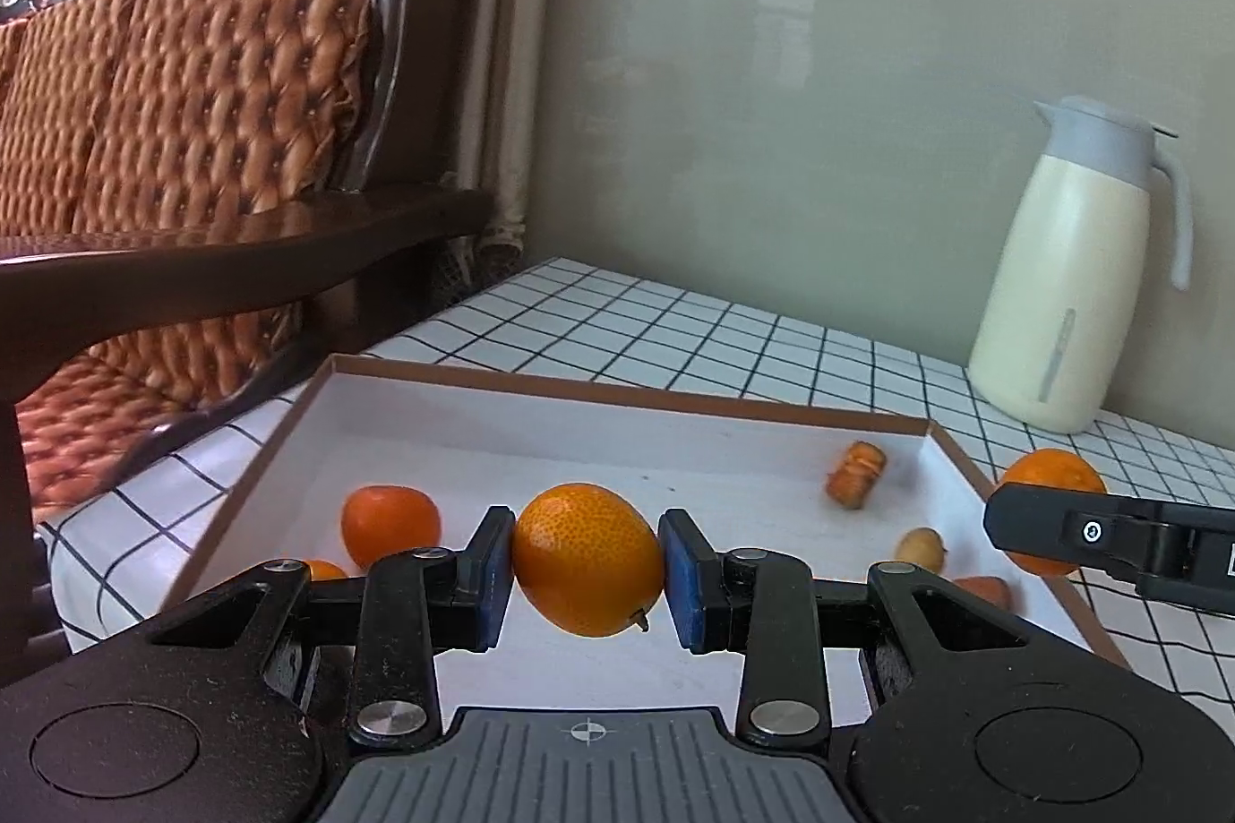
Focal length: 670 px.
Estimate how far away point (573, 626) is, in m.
0.130
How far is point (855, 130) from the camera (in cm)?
57.5
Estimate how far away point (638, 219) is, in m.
0.688
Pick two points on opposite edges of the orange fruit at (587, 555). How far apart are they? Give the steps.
Actual size ~ 3.2 cm
Edges: (587, 484), (587, 636)
Apparent size = 636 - 484 = 152 px
